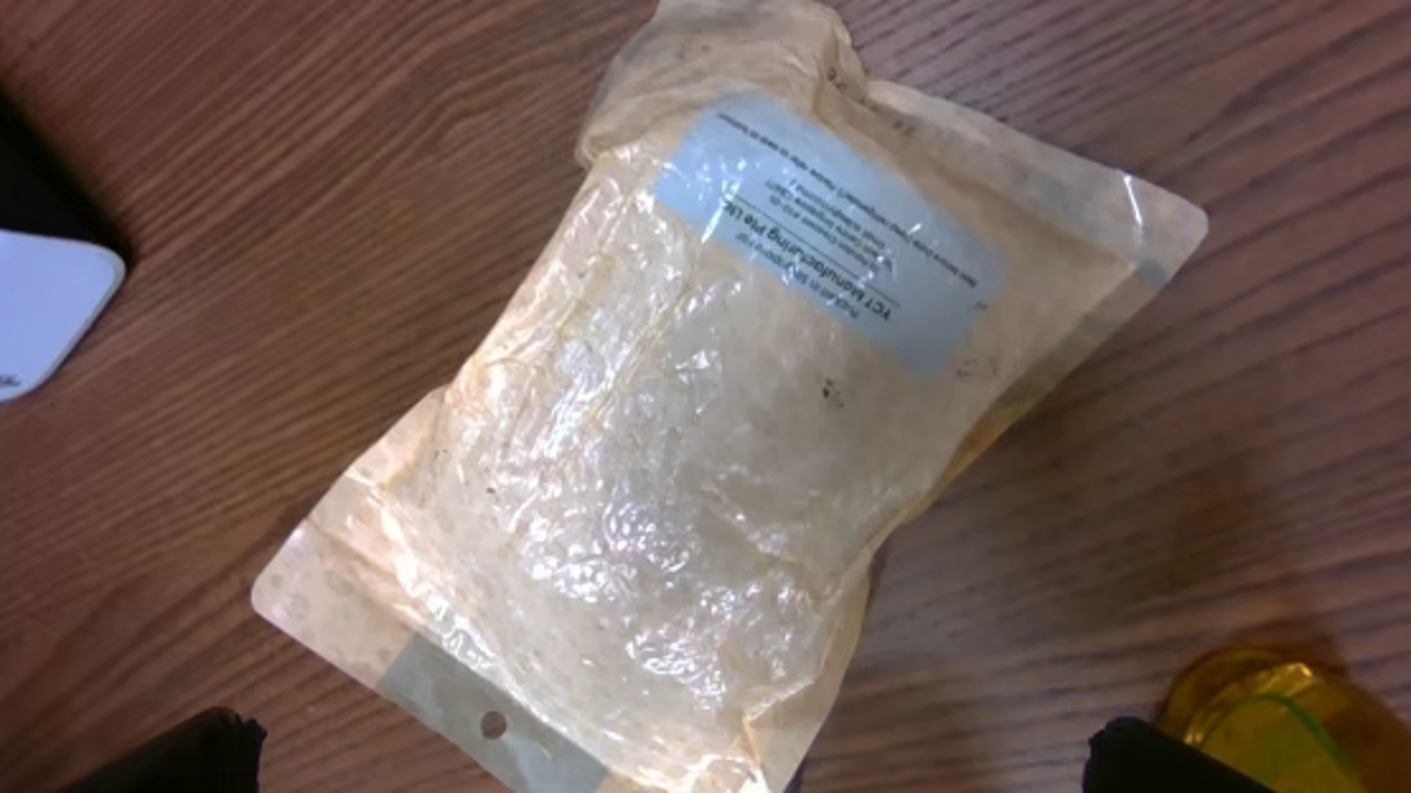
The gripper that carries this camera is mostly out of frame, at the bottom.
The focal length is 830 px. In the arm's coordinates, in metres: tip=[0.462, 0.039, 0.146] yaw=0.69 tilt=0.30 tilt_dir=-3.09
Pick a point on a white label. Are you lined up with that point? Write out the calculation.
White label: at (784, 194)
Going straight down, the gripper lands at: (808, 488)
Error right in the picture ~ -0.009 m
Error up in the picture ~ 0.068 m
Picture right, in the arm's axes = (cos(yaw), sin(yaw)) = (cos(0.69), sin(0.69)) = (0.771, 0.637)
Picture up, in the arm's axes = (-sin(yaw), cos(yaw)) = (-0.637, 0.771)
Move = error right * picture right + error up * picture up = -0.009 * (0.771, 0.637) + 0.068 * (-0.637, 0.771) = (-0.050, 0.047) m
New position = tip + move = (0.462, 0.039) + (-0.050, 0.047) = (0.412, 0.086) m
Length of the move = sqrt((-0.050)**2 + 0.047**2) = 0.069 m
Lined up (within 0.02 m)? 0.069 >= 0.02, so no
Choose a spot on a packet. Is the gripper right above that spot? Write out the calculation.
Packet: at (840, 265)
Going straight down, the gripper lands at: (808, 488)
Error right in the picture ~ 0.005 m
Error up in the picture ~ 0.053 m
Picture right, in the arm's axes = (cos(yaw), sin(yaw)) = (cos(0.69), sin(0.69)) = (0.771, 0.637)
Picture up, in the arm's axes = (-sin(yaw), cos(yaw)) = (-0.637, 0.771)
Move = error right * picture right + error up * picture up = 0.005 * (0.771, 0.637) + 0.053 * (-0.637, 0.771) = (-0.030, 0.044) m
New position = tip + move = (0.462, 0.039) + (-0.030, 0.044) = (0.432, 0.083) m
Length of the move = sqrt((-0.030)**2 + 0.044**2) = 0.053 m
Lined up (within 0.02 m)? 0.053 >= 0.02, so no
